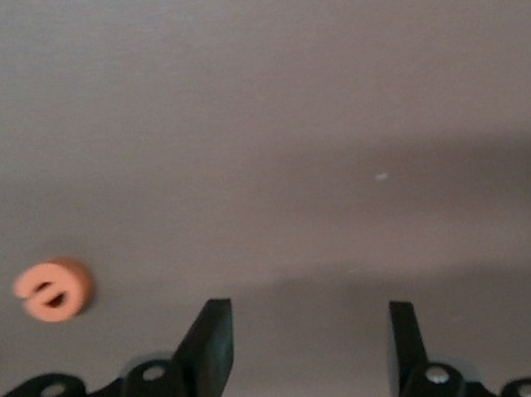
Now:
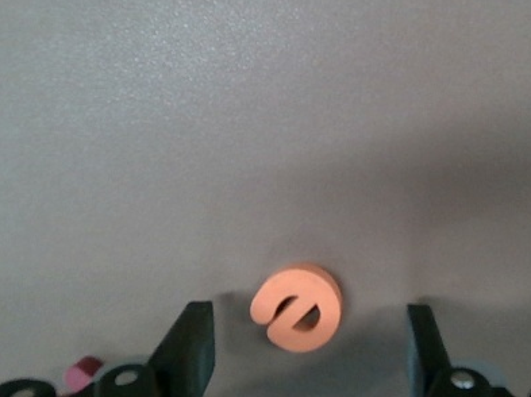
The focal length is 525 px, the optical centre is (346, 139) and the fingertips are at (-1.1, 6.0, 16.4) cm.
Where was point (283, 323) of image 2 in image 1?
[38, 301]
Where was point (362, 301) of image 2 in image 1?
[107, 286]
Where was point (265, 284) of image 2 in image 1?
[23, 273]
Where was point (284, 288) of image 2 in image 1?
[39, 276]
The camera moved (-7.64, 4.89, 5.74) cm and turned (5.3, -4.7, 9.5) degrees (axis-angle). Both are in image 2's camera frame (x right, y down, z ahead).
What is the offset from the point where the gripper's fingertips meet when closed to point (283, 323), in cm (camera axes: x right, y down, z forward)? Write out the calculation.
Same point in image 1: (38, 301)
Lens distortion: small
Corrected for the turn = (38, 301) rotated by (-5.3, 4.7, -9.5) degrees = (117, 393)
Parallax in x = 117 - 283 = -166 px
Pixels from centre = 117 - 346 = -229 px
Depth = (focal length × move right - pixels from centre × move ahead) / parallax = (525 × (-7.64) - (-229) × 5.74) / (-166) = (-4011 - (-1314.46)) / (-166) = -2696.54 / (-166) = 16.2 cm
Right of the camera = (x - centre x) × depth / focal length = (283 - 346) × 16.2 / 525 = -1.9 cm
Down from the camera = (y - centre y) × depth / focal length = (323 - 139) × 16.2 / 525 = 5.7 cm
From the fingertips = (right, down, depth) - fingertips = (-1.9, 5.7, 16.2) - (-1.1, 6.0, 16.4) = (-0.8, -0.3, -0.2) cm
Between the fingers? yes
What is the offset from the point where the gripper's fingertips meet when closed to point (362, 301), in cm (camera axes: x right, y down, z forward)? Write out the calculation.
Same point in image 1: (107, 286)
Lens distortion: small
Corrected for the turn = (107, 286) rotated by (-5.3, 4.7, -9.5) degrees = (181, 369)
Parallax in x = 181 - 362 = -181 px
Pixels from centre = 181 - 346 = -165 px
Depth = (focal length × move right - pixels from centre × move ahead) / parallax = (525 × (-7.64) - (-165) × 5.74) / (-181) = (-4011 - (-947.1)) / (-181) = -3063.9 / (-181) = 16.9 cm
Right of the camera = (x - centre x) × depth / focal length = (362 - 346) × 16.9 / 525 = 0.5 cm
Down from the camera = (y - centre y) × depth / focal length = (301 - 139) × 16.9 / 525 = 5.2 cm
From the fingertips = (right, down, depth) - fingertips = (0.5, 5.2, 16.9) - (-1.1, 6.0, 16.4) = (1.6, -0.8, 0.5) cm
Between the fingers? maybe
